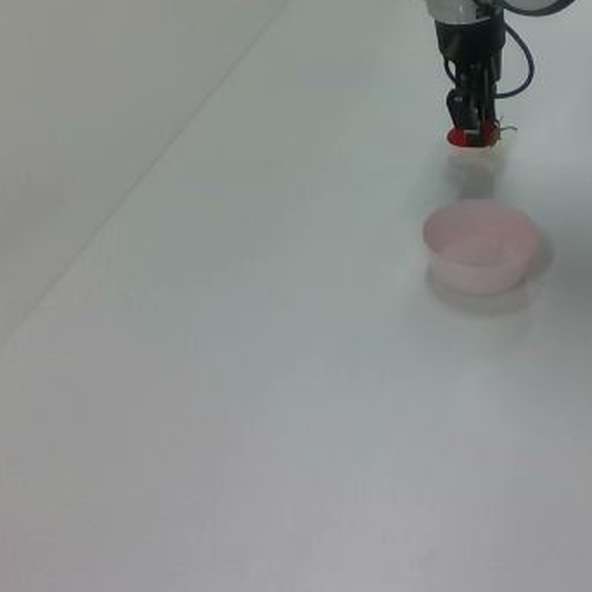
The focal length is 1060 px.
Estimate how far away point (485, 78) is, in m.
1.170
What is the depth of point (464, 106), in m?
1.148
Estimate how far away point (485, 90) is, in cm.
117.9
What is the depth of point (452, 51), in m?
1.141
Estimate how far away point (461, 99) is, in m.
1.145
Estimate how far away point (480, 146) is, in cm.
123.1
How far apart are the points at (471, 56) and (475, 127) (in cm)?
8.6
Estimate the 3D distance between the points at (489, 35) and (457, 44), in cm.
3.4
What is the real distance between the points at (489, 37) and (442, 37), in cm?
5.0
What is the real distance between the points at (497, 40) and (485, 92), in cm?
6.8
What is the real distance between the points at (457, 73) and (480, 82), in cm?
3.5
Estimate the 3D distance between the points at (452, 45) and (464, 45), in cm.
1.4
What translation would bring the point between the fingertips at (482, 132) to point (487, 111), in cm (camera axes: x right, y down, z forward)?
0.7, -2.5, 0.4
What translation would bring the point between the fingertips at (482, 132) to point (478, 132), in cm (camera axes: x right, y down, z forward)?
-1.1, 0.2, -3.9
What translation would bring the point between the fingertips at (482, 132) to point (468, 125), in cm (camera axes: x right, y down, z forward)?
-2.7, -0.3, -6.8
